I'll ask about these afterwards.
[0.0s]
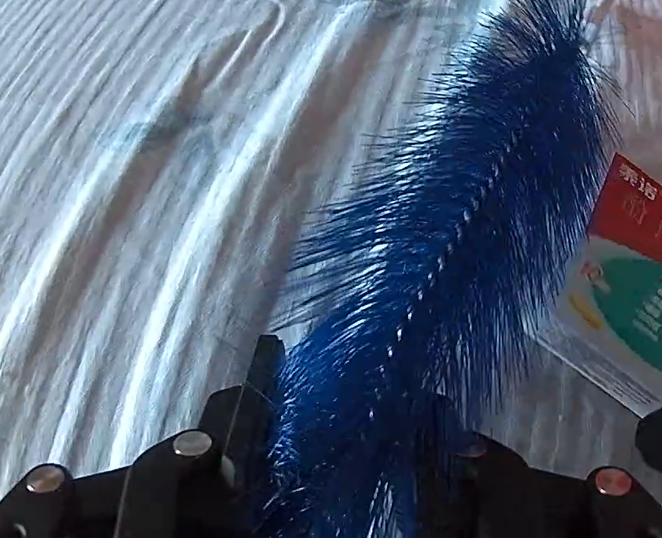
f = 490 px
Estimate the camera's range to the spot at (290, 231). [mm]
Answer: Maybe 147 millimeters.
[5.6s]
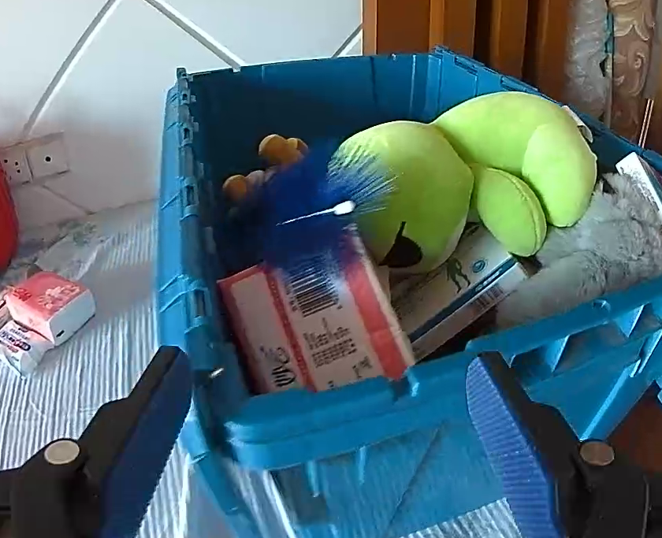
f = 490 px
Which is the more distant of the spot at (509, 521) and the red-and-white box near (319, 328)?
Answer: The spot at (509, 521) is the more distant one.
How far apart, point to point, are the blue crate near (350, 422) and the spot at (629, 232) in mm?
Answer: roughly 211 millimeters
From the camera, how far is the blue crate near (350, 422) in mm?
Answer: It's about 188 millimeters away.
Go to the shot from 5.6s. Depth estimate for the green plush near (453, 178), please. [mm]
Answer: It's about 285 millimeters away.
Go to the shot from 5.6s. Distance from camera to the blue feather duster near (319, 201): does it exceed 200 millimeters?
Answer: Yep.
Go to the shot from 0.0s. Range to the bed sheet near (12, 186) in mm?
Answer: About 148 millimeters from the camera.
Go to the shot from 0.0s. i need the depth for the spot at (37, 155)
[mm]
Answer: That's 153 millimeters.
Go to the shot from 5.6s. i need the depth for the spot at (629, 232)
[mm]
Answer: Roughly 262 millimeters from the viewpoint.
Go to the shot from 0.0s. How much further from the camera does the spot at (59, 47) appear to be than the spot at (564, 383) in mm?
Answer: by 38 millimeters
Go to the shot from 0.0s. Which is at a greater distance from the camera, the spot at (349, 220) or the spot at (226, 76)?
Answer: The spot at (226, 76).
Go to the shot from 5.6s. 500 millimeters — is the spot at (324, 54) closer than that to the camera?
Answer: Nope.
